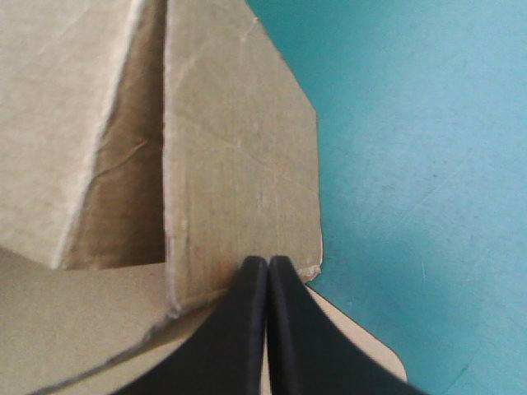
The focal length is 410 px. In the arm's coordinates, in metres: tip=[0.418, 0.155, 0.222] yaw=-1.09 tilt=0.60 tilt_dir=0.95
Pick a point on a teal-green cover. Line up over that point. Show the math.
Teal-green cover: pixel (414, 84)
Where the gripper would land: (328, 266)
Error right in the picture ≈ 0.055 m
Error up in the picture ≈ 0.114 m
Picture right, in the arm's axes = (cos(yaw), sin(yaw)) = (cos(-1.09), sin(-1.09)) = (0.462, -0.887)
Picture up, in the arm's axes = (-sin(yaw), cos(yaw)) = (0.887, 0.462)
Move = error right × picture right + error up × picture up = 0.055 × (0.462, -0.887) + 0.114 × (0.887, 0.462) = (0.127, 0.004) m
Goal = tip + move = (0.418, 0.155) + (0.127, 0.004) = (0.545, 0.159) m
Distance to move = √(0.127² + 0.004²) = 0.127 m
Already lined up (within 0.02 m)? 0.127 ≥ 0.02, so no
